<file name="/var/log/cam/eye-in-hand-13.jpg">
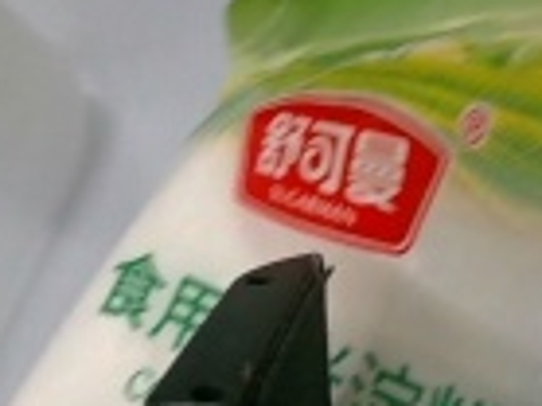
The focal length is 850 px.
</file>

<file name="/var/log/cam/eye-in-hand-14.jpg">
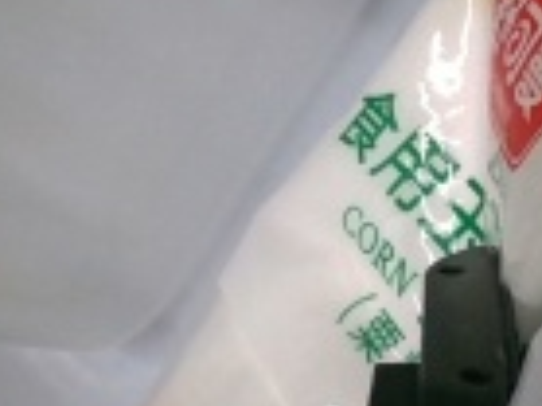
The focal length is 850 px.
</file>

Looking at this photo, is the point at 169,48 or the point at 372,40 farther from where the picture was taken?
That would be the point at 372,40.

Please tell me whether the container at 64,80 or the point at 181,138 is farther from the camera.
The point at 181,138, I'd say.

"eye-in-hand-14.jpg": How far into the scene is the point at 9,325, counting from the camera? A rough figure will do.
Depth: 165 mm.

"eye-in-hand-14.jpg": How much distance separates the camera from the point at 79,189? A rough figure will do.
It's about 158 mm away.

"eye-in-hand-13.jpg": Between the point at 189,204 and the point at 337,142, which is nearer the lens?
The point at 337,142, by the look of it.

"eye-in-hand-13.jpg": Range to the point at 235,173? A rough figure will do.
Close to 117 mm.

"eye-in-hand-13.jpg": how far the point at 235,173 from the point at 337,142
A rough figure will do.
Roughly 19 mm in a straight line.

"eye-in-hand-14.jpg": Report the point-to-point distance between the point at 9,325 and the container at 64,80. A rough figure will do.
Around 48 mm.

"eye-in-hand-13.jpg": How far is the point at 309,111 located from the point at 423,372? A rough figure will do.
About 40 mm.

